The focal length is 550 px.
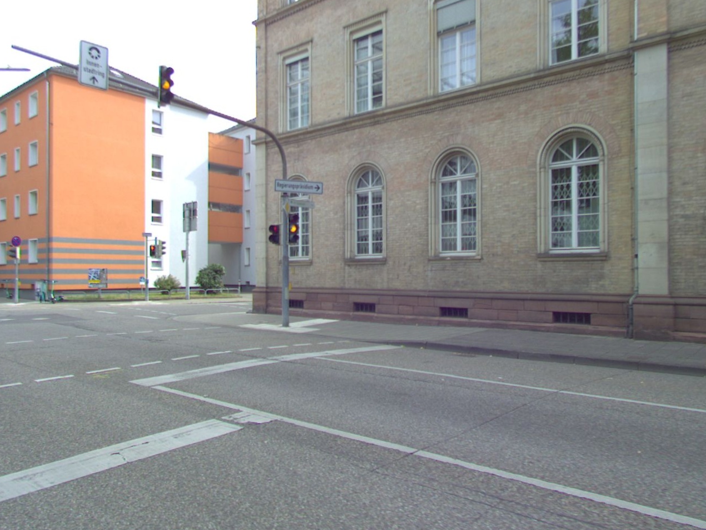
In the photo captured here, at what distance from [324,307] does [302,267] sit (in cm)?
159

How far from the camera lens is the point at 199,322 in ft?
57.4

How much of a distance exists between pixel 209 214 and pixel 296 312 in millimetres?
23632

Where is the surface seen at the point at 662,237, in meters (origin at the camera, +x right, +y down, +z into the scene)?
(6.12, -0.53, 11.05)

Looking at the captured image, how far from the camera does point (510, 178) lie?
1352 cm

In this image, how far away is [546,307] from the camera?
12.8 m

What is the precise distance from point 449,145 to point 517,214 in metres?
2.66

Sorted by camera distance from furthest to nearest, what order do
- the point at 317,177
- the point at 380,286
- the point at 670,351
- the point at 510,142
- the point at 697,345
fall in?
the point at 317,177
the point at 380,286
the point at 510,142
the point at 697,345
the point at 670,351

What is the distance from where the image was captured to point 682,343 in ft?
34.2

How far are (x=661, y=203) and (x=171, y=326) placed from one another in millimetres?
12575

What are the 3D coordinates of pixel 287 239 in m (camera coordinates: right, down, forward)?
(-2.24, -0.83, 18.90)

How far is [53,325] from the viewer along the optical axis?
1564cm

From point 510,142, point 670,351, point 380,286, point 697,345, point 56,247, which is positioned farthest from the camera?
point 56,247

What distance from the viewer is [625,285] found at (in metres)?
11.9

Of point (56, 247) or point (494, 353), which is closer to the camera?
point (494, 353)

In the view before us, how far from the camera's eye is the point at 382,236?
15947 mm

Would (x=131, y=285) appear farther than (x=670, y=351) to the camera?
Yes

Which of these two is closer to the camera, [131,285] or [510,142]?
[510,142]

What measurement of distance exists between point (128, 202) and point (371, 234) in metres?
22.0

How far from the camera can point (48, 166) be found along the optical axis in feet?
99.3

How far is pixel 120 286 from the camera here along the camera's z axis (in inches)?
1292

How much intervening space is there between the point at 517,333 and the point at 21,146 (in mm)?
32192

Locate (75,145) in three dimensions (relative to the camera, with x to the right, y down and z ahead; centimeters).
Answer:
(-1561, -654, 3097)
